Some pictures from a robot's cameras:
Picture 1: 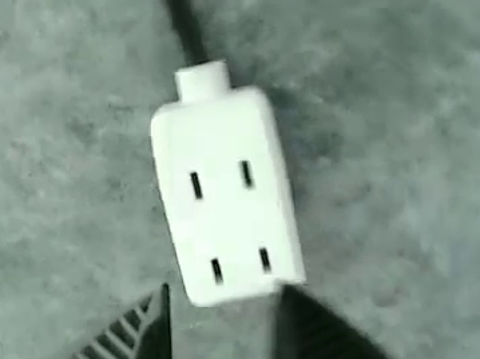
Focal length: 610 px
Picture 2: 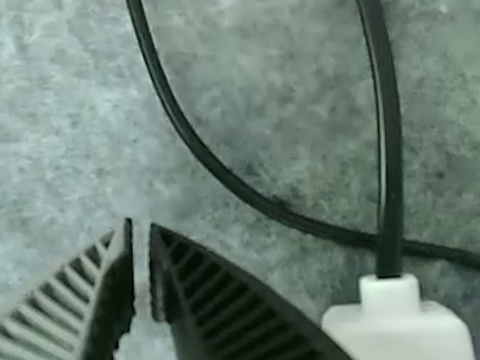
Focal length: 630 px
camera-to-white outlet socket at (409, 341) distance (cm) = 12
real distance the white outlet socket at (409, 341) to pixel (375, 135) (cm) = 4
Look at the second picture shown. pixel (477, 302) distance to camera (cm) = 14
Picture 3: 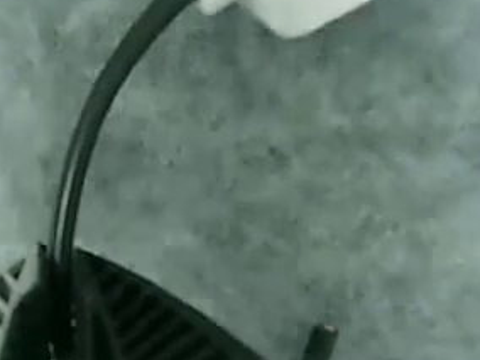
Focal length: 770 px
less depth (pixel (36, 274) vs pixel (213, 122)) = pixel (36, 274)
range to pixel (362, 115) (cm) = 15
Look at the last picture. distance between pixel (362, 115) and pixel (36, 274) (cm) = 7
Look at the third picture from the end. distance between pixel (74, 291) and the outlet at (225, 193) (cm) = 6
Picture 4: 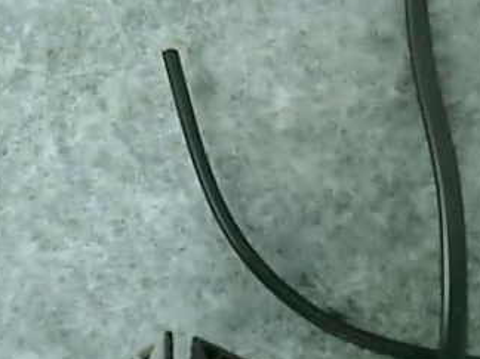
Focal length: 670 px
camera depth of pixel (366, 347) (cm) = 13
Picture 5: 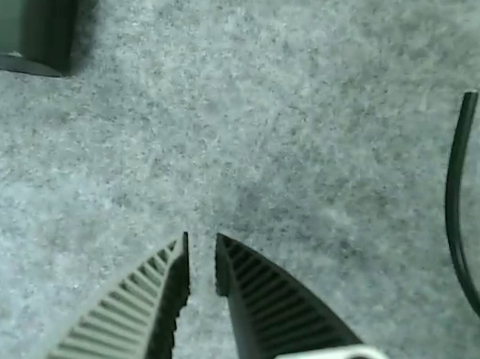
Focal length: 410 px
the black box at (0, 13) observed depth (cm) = 11
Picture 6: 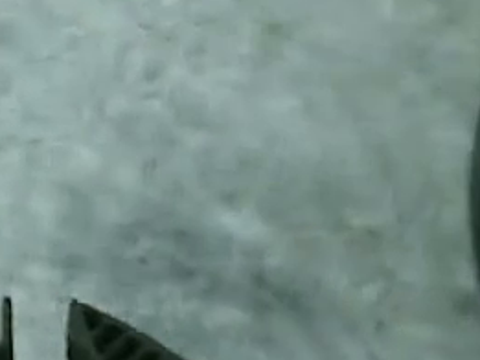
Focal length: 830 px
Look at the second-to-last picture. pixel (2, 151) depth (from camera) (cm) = 14
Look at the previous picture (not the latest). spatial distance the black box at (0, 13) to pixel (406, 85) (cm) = 13
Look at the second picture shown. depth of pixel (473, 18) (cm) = 14
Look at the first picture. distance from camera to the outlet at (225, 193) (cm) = 14
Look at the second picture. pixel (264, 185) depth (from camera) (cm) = 14
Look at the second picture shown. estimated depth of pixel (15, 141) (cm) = 14
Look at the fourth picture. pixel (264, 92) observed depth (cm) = 14
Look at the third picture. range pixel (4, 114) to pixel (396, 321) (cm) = 8
